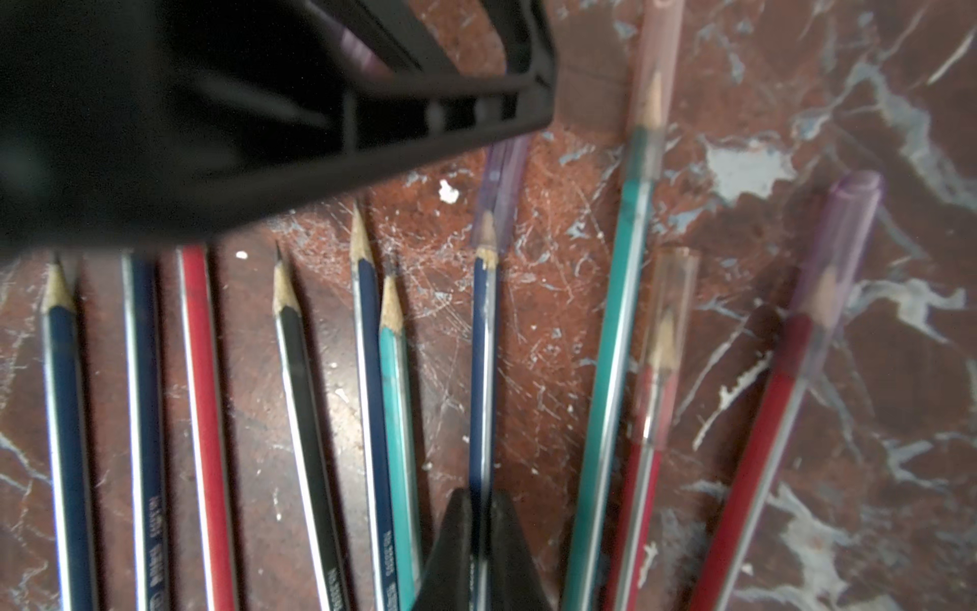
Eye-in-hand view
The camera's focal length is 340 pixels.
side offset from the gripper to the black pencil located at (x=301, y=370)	left: 5 cm
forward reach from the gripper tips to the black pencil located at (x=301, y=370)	2 cm
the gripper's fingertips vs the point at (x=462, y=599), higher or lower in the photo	higher
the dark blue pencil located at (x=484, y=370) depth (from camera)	9 cm
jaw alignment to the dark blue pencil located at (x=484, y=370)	right: 0 cm, up: 3 cm
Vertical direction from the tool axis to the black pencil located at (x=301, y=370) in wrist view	up
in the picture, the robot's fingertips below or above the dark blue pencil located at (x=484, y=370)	below
